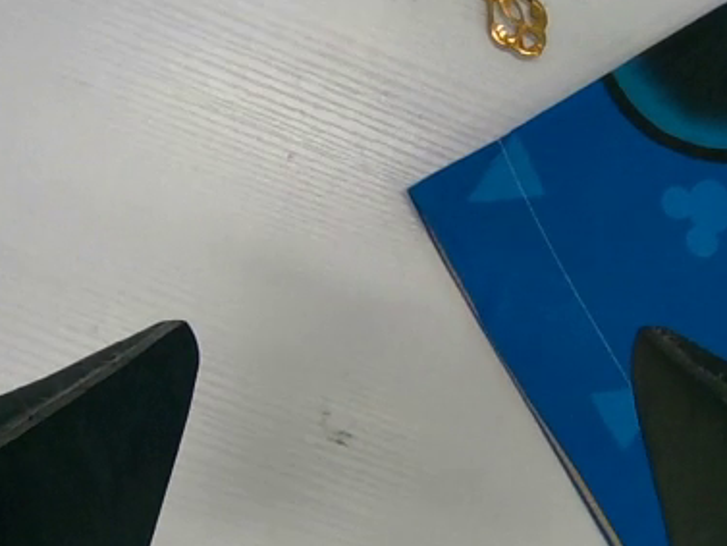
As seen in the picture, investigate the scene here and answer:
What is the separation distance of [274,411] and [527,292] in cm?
11.8

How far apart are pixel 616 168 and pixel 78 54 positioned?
226 mm

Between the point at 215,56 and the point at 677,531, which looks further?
the point at 215,56

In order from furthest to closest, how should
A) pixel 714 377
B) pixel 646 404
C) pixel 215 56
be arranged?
pixel 215 56
pixel 646 404
pixel 714 377

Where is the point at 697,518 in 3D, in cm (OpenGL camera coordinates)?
(5.1, -3.7, -11.0)

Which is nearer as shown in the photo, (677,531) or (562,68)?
(677,531)

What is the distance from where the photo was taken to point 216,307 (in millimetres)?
315

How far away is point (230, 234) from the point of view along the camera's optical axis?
1.027 feet

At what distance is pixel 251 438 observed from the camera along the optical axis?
1.050ft

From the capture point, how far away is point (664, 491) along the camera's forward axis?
0.127 m

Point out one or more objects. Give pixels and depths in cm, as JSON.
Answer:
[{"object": "table", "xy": [122, 126], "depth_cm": 30.7}]

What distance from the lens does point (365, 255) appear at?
317 mm

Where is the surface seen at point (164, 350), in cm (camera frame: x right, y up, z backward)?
(-3.5, -1.4, -14.0)

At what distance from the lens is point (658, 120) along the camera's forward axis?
32.0 cm

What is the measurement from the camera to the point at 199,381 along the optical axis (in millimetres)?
317

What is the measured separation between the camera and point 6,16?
0.301 metres

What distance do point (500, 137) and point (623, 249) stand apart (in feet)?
0.246

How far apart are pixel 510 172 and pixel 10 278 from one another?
0.670 ft
